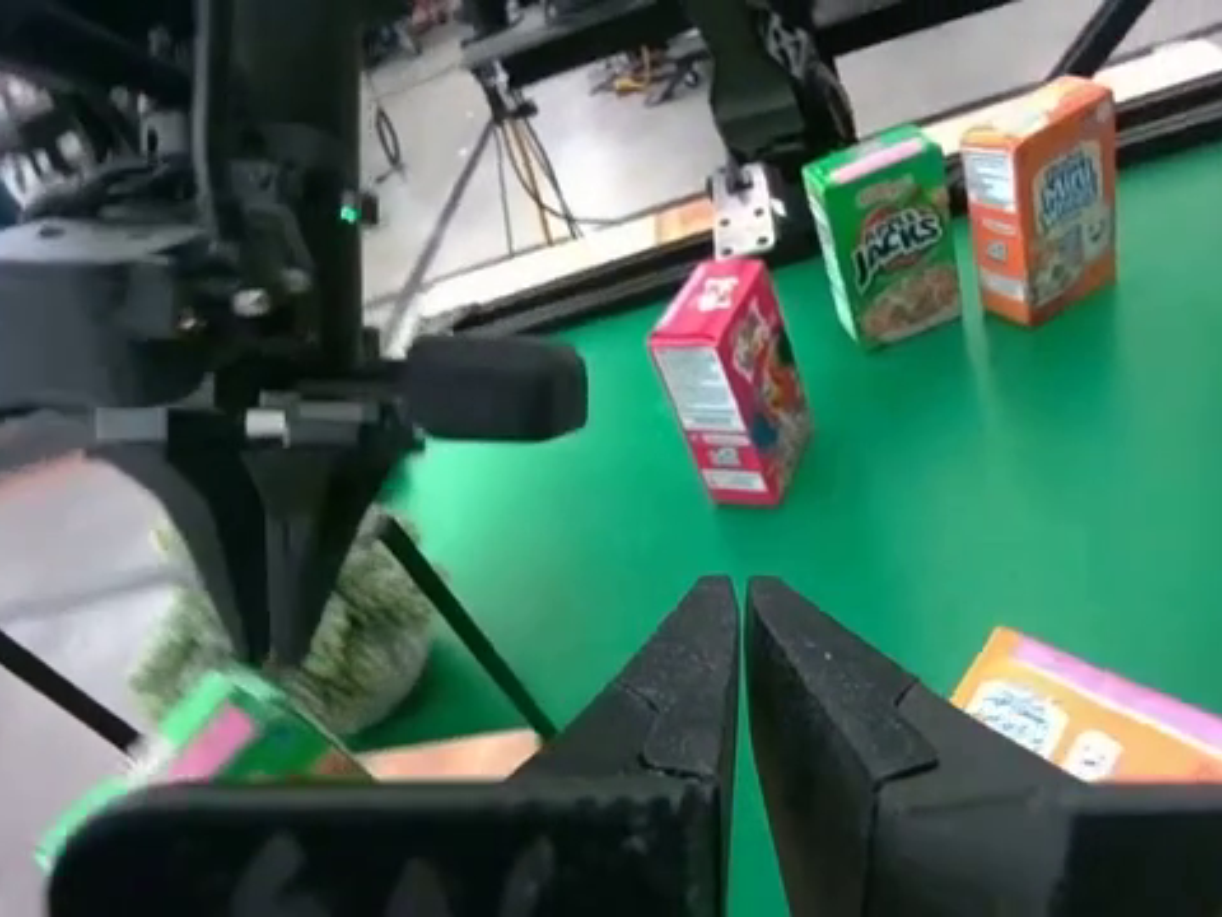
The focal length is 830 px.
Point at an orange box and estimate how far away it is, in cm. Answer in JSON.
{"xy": [1039, 154], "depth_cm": 44.5}
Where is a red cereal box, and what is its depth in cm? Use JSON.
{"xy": [721, 347], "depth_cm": 40.5}
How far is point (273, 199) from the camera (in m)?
0.207
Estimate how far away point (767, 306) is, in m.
0.441
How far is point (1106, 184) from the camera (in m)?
0.475
